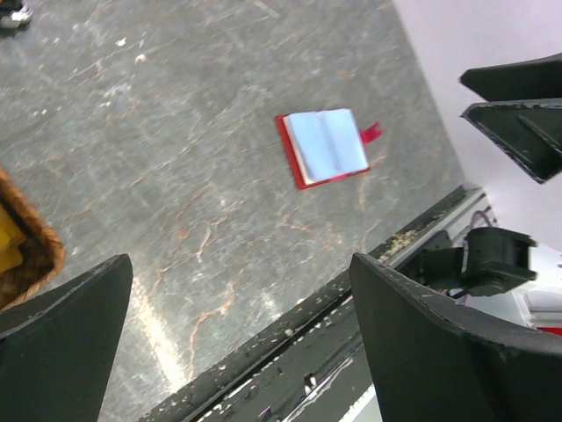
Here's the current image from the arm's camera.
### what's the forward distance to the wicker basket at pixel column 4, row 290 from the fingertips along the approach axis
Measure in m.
about 0.064 meters

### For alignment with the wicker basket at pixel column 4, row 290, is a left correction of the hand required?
yes

